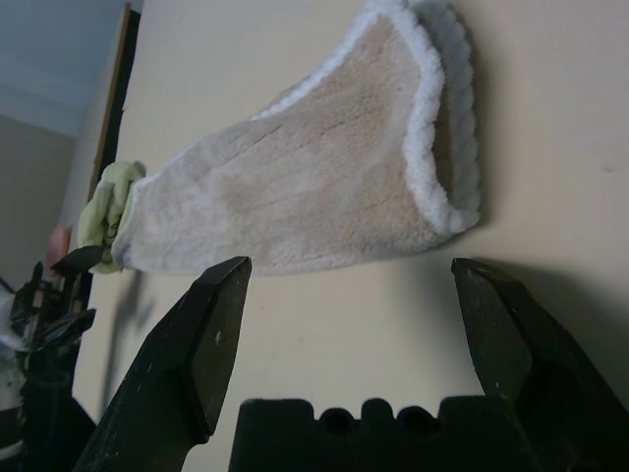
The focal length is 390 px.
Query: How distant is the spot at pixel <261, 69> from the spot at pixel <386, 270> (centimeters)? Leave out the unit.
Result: 21.5
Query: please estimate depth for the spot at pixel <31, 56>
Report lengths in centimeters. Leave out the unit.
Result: 162.9
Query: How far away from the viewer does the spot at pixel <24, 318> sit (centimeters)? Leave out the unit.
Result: 42.0
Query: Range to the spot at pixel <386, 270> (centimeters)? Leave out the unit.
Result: 16.2
